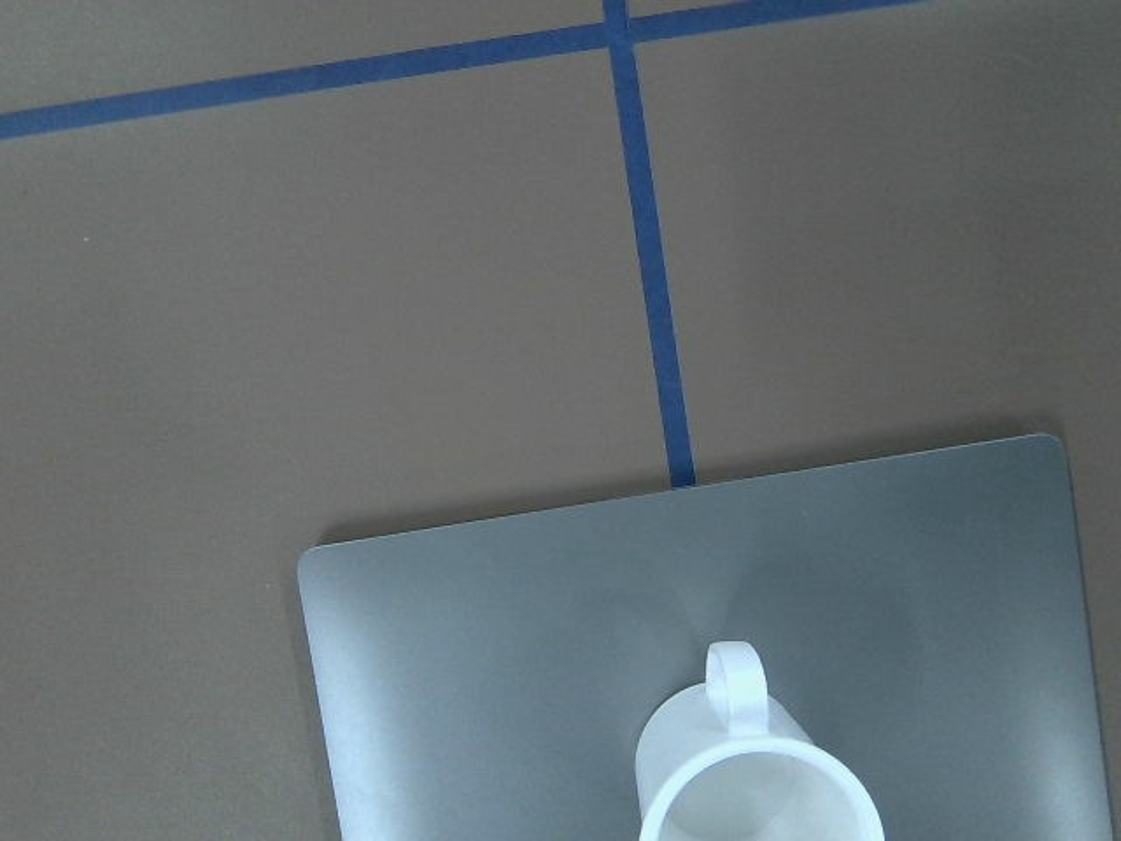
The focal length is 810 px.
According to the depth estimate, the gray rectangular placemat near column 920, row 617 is 32 centimeters from the camera.
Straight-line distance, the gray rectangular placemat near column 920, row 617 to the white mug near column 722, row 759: 10 centimeters.
